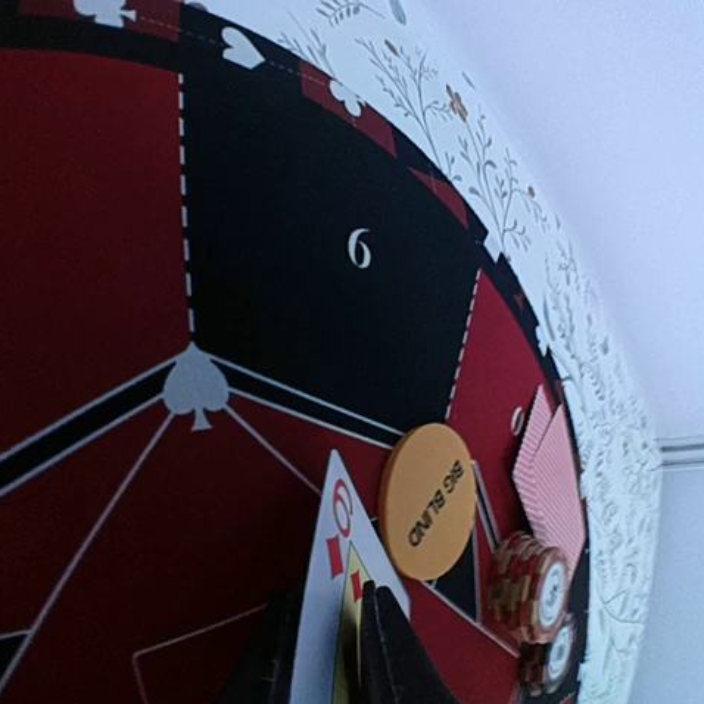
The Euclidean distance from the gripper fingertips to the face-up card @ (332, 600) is 0.009 m.
